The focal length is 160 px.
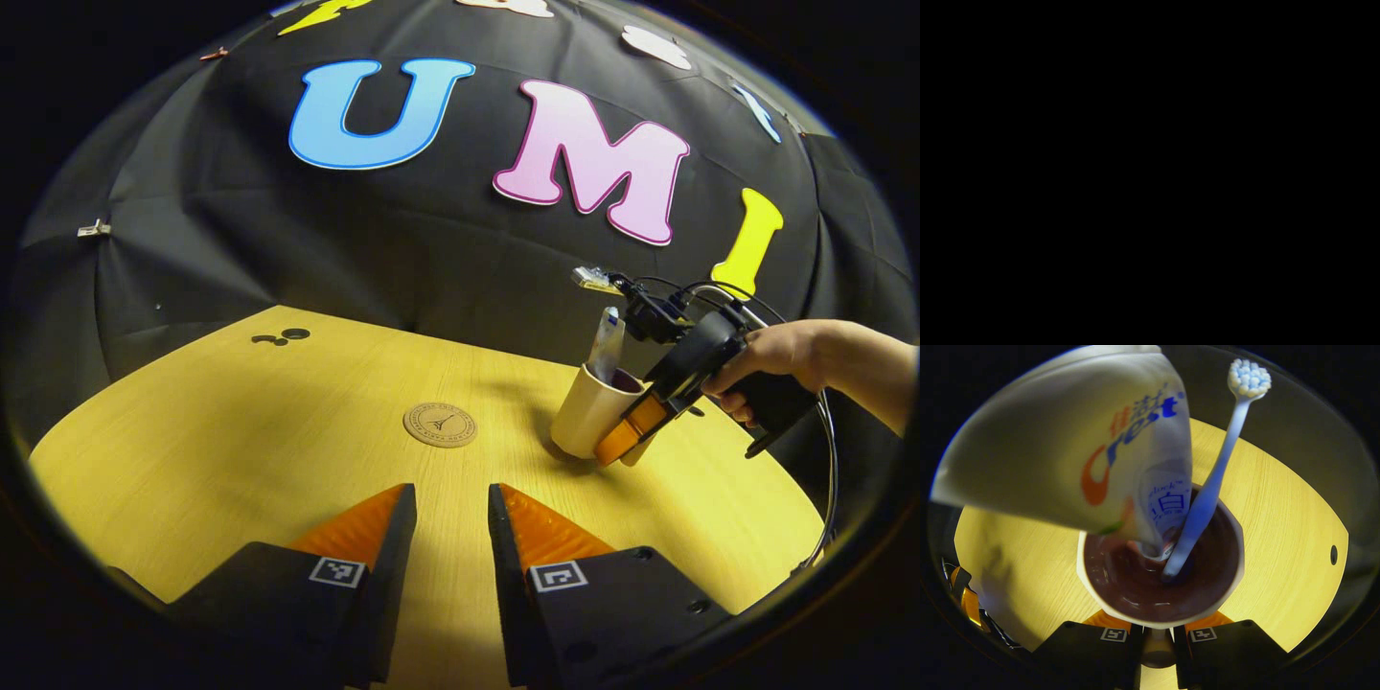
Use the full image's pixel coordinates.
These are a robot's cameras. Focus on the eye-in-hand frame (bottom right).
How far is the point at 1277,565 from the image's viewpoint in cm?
14.8

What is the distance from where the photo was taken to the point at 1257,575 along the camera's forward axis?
0.485 ft

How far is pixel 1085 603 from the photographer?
14.9cm

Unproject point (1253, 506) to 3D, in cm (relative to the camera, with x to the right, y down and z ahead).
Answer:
(14.8, -1.9, 18.5)

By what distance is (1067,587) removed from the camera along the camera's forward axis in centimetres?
15.7

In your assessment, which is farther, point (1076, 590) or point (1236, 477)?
point (1236, 477)

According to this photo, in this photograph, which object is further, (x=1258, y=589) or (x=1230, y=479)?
(x=1230, y=479)

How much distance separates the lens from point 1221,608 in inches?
5.40

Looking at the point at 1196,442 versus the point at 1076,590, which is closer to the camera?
the point at 1076,590

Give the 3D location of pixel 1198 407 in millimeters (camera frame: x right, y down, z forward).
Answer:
(93, -253, 222)

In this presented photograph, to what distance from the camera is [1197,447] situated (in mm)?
232

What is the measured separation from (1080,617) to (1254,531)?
260mm

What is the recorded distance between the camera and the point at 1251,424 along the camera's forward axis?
186 millimetres

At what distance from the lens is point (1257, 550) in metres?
0.16

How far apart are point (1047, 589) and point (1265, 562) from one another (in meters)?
0.30

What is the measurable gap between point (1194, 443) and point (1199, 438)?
0.03m

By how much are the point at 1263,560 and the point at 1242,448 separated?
9.14 inches
